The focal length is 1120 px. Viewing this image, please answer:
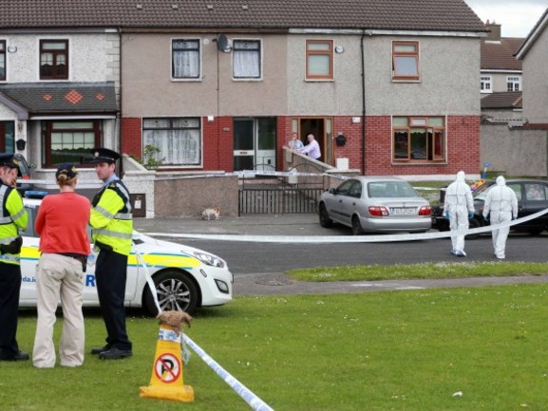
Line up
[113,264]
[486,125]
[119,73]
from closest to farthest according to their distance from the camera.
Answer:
[113,264] → [119,73] → [486,125]

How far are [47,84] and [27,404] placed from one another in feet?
96.7

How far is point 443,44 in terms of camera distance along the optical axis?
39.2m

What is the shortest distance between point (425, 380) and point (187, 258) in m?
5.07

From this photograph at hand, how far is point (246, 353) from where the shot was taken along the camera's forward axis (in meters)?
10.4

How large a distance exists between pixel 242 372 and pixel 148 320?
13.1 ft

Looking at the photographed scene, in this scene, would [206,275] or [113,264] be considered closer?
[113,264]

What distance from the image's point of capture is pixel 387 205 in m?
25.7

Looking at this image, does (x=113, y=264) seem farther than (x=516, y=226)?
No

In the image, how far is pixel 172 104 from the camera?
3734 cm

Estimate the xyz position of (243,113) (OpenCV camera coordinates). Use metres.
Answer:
(-1.03, -3.12, 37.84)

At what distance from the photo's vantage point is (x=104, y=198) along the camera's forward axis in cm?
1023

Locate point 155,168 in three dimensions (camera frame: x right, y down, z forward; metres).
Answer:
(-3.82, -1.19, 36.02)

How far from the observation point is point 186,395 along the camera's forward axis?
826cm

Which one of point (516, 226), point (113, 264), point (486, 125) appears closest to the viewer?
point (113, 264)

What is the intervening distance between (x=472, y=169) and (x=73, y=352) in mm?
31999

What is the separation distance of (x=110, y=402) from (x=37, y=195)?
9.42 m

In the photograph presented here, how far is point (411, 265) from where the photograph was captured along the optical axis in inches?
785

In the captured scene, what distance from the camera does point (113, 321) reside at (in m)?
10.1

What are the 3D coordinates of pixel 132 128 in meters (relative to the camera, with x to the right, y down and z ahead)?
(-4.69, -2.55, 37.08)

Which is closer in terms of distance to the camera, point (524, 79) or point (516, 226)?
point (516, 226)

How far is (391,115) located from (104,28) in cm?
1029

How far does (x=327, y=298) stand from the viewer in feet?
51.2
